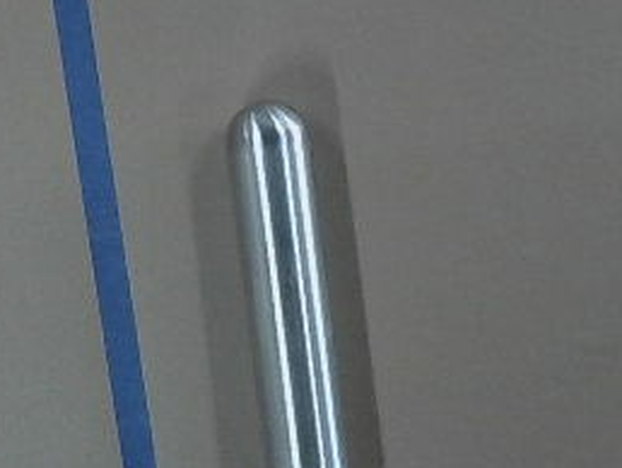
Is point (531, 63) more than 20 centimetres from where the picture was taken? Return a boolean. True
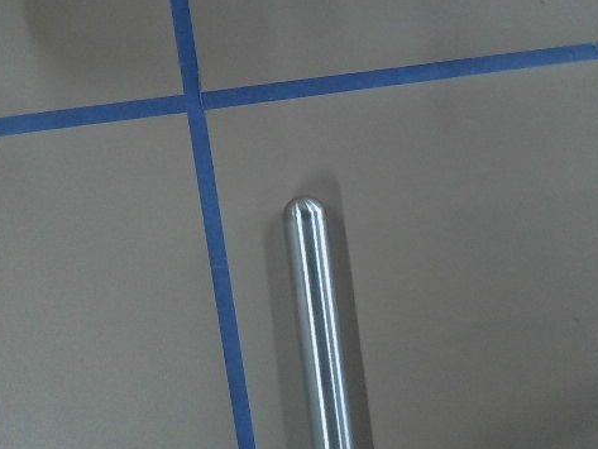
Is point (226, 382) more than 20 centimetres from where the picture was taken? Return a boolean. True
